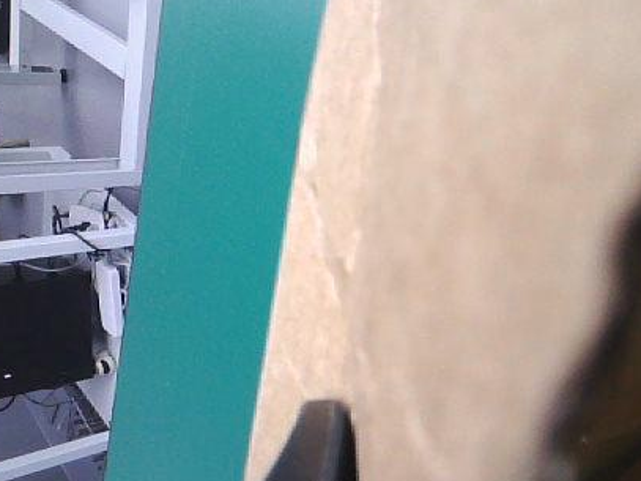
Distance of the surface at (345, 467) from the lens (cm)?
~9.7 centimetres.
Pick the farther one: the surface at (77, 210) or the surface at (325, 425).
The surface at (77, 210).
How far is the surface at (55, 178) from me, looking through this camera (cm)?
~224.3 centimetres.
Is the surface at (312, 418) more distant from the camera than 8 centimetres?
Yes.
